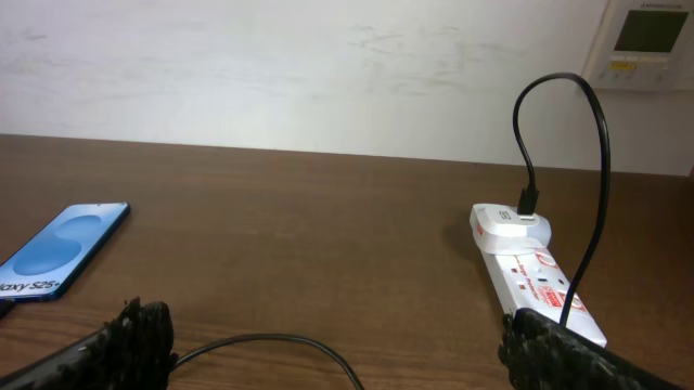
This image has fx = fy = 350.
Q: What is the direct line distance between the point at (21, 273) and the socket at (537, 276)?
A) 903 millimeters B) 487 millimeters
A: B)
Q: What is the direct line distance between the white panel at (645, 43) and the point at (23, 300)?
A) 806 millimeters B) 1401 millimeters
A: A)
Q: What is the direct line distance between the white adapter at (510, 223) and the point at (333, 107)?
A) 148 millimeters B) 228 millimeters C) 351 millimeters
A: C)
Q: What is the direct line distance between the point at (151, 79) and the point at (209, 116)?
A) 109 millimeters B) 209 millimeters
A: A)
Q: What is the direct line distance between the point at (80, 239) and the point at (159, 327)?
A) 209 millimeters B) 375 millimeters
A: B)
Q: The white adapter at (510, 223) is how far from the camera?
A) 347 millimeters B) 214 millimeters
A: A)
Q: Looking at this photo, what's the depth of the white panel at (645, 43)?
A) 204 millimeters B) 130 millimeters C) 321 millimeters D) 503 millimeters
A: D)
